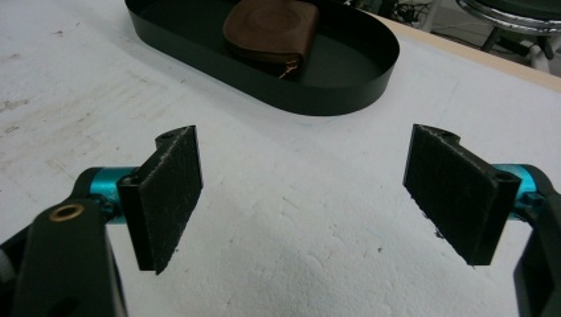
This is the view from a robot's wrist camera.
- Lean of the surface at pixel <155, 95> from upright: 90°
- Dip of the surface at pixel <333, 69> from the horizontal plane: 1°
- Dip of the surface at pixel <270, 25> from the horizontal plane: 3°
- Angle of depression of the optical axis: 51°
